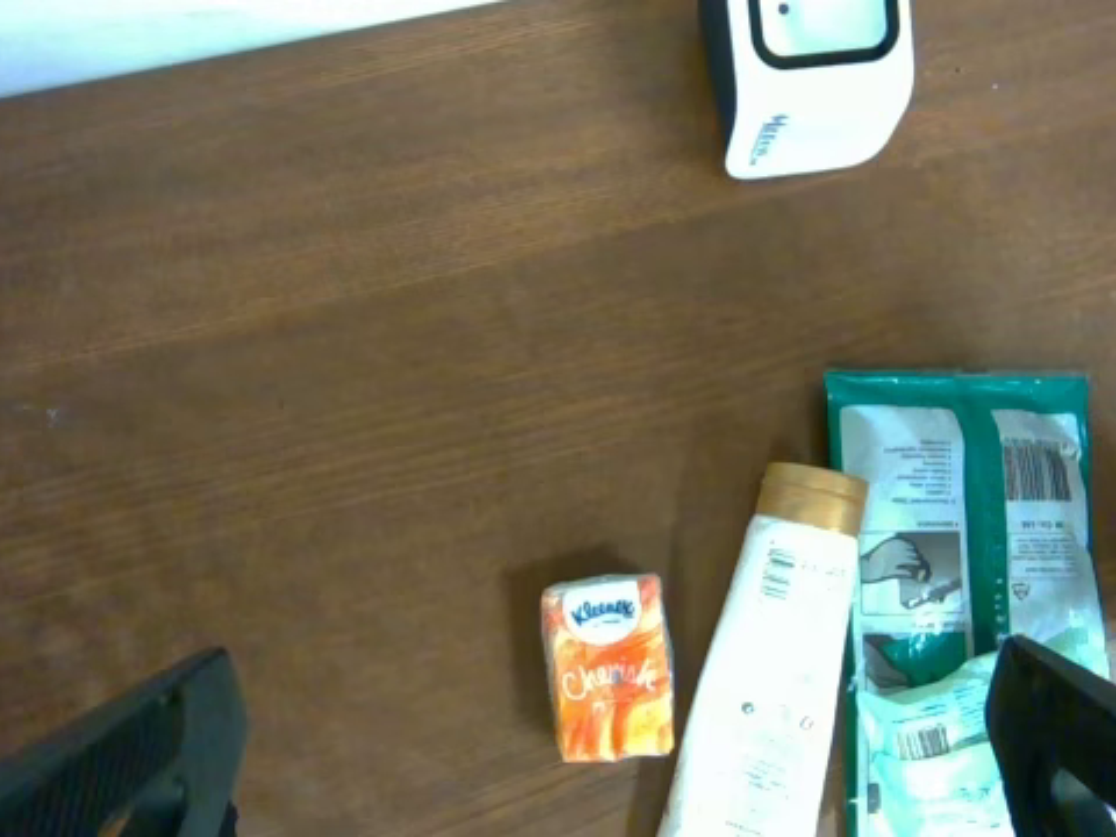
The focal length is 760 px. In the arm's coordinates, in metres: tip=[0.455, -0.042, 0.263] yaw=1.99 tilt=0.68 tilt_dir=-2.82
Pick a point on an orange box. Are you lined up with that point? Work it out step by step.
Orange box: pixel (605, 635)
Where the gripper would land if lowered vertically: (575, 615)
Error right in the image ≈ 0.013 m
Error up in the image ≈ -0.009 m
Image right, in the arm's axes = (cos(yaw), sin(yaw)) = (cos(1.99), sin(1.99)) = (-0.407, 0.913)
Image up, in the arm's axes = (-sin(yaw), cos(yaw)) = (-0.913, -0.407)
Move = error right × image right + error up × image up = 0.013 × (-0.407, 0.913) + (-0.009) × (-0.913, -0.407) = (0.003, 0.016) m
New position = tip + move = (0.455, -0.042) + (0.003, 0.016) = (0.458, -0.026) m
Length of the move = √(0.003² + 0.016²) = 0.016 m
Lined up (within 0.02 m)? 0.016 < 0.02, so yes
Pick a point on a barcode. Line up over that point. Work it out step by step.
Barcode: pixel (1028, 456)
Where the gripper would land if lowered vertically: (575, 615)
Error right in the image ≈ 0.226 m
Error up in the image ≈ 0.077 m
Image right, in the arm's axes = (cos(yaw), sin(yaw)) = (cos(1.99), sin(1.99)) = (-0.407, 0.913)
Image up, in the arm's axes = (-sin(yaw), cos(yaw)) = (-0.913, -0.407)
Move = error right × image right + error up × image up = 0.226 × (-0.407, 0.913) + 0.077 × (-0.913, -0.407) = (-0.162, 0.175) m
New position = tip + move = (0.455, -0.042) + (-0.162, 0.175) = (0.293, 0.133) m
Length of the move = √((-0.162)² + 0.175²) = 0.238 m
Lined up already (within 0.02 m)? 0.238 ≥ 0.02, so no
